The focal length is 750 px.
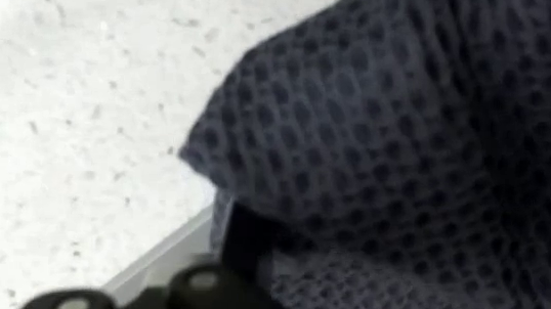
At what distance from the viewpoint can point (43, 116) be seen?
21.1 cm

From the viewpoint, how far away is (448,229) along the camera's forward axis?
13.4cm

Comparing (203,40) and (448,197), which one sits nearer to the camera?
(448,197)

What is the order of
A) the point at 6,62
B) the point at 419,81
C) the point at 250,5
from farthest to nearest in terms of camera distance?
the point at 6,62, the point at 250,5, the point at 419,81

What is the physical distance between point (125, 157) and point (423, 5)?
116 mm

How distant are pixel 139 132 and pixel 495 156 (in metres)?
0.109

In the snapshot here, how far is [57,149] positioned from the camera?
0.217 metres

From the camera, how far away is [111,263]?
23.4cm

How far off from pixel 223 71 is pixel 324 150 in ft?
0.234

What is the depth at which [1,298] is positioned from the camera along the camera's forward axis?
25.0 cm

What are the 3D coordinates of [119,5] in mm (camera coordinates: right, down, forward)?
(-39, -38, 190)

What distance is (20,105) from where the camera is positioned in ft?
0.693

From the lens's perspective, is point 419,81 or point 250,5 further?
point 250,5

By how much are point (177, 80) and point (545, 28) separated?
0.104 meters

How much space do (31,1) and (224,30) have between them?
51mm

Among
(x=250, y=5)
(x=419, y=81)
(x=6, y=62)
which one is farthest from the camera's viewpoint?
(x=6, y=62)

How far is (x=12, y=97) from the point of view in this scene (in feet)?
0.690

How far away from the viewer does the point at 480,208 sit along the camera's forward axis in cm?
13.0

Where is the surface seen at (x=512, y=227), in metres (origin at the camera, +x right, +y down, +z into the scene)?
(0.044, 0.014, 0.138)

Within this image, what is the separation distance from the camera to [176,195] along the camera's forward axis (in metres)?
0.216

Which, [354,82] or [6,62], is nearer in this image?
[354,82]

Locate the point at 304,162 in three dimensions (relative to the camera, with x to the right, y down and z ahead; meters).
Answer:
(0.005, 0.001, 0.130)
